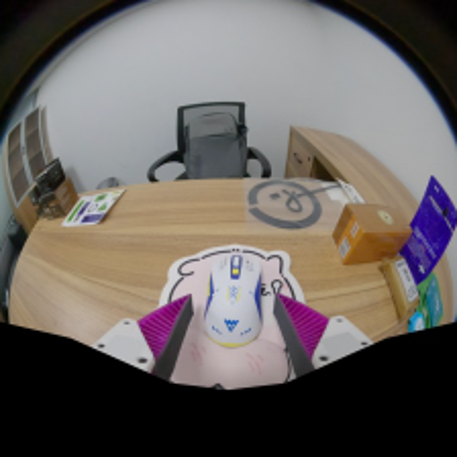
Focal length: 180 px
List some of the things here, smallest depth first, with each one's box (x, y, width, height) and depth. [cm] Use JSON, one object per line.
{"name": "pink mouse pad", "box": [159, 245, 145, 145], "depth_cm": 14.7}
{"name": "white computer mouse", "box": [204, 253, 59, 94], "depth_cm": 16.5}
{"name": "brown cardboard box", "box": [333, 204, 79, 61], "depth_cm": 19.5}
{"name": "transparent plastic sheet", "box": [243, 177, 106, 56], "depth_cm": 35.8}
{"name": "black office chair", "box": [147, 102, 124, 80], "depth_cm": 87.8}

